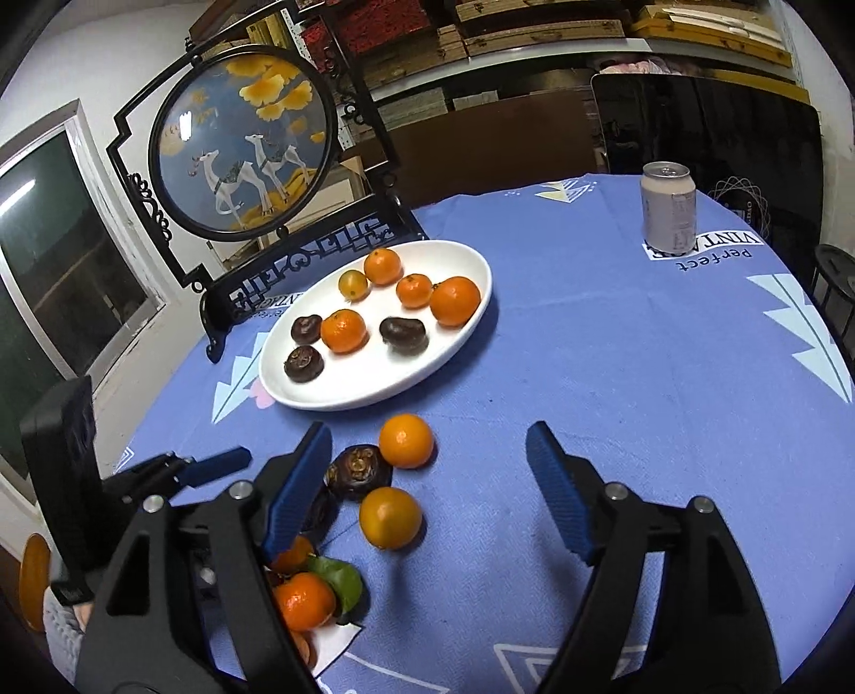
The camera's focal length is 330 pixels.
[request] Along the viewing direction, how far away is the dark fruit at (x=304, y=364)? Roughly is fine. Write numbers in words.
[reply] Thirty centimetres
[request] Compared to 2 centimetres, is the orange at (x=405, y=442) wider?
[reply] Yes
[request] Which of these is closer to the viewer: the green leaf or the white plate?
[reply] The green leaf
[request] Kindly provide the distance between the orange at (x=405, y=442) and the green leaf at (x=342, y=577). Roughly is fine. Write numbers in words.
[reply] Ten centimetres
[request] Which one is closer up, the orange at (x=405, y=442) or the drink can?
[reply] The orange
